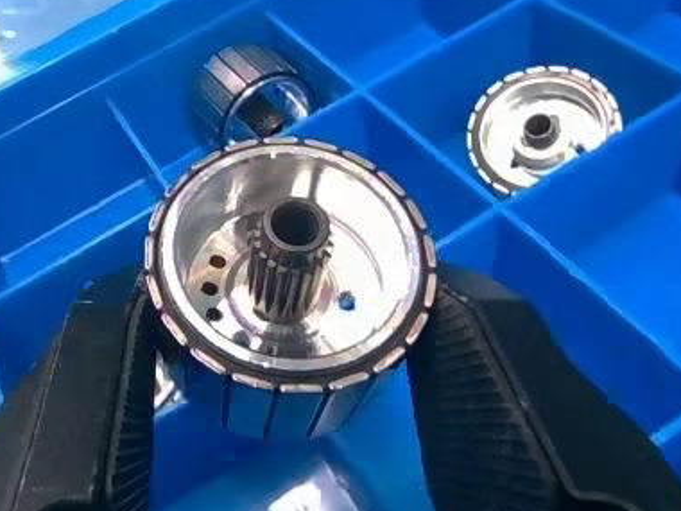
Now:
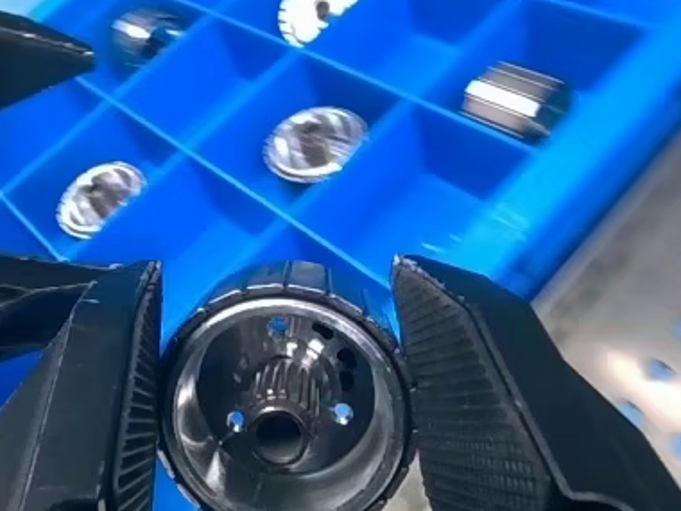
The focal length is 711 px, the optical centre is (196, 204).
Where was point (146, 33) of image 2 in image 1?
[247, 87]
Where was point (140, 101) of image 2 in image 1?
hidden
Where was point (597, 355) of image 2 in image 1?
out of view
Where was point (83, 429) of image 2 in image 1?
on the gripper
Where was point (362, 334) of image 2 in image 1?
moved
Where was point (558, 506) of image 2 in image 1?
on the gripper
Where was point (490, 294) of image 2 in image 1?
on the gripper
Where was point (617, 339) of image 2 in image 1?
out of view
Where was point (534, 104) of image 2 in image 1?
out of view
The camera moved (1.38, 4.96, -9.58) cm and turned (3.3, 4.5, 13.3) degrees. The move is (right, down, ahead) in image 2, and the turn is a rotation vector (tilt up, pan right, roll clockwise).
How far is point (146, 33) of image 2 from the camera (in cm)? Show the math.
In image 1: (247, 87)
Lens distortion: small
Without the rotation = (247, 87) rotated by (-3.3, -4.5, -13.3) degrees = (168, 126)
Shift in y = 126 − 33 = 93 px
Pixels from centre = 126 − 204 = -78 px
Depth = (focal length × move down − pixels from centre × move ahead) / shift = (711 × 4.96 − (-78) × (-9.58)) / 93 = (3526.56 − 747.24) / 93 = 2779.32 / 93 = 29.9 cm
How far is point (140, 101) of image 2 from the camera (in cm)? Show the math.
In image 1: hidden, so can't triangulate
Estimated depth ≈ 27.3 cm
